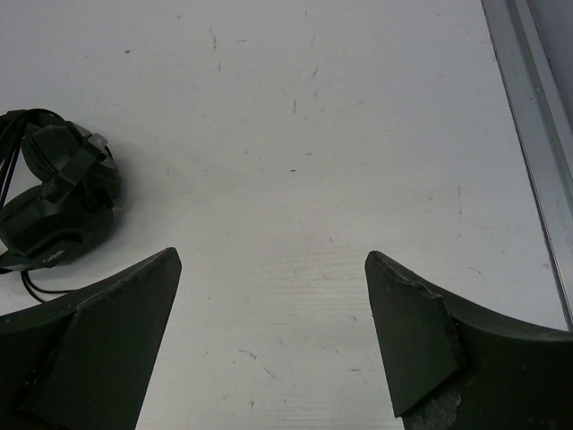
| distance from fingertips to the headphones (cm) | 22.4 |
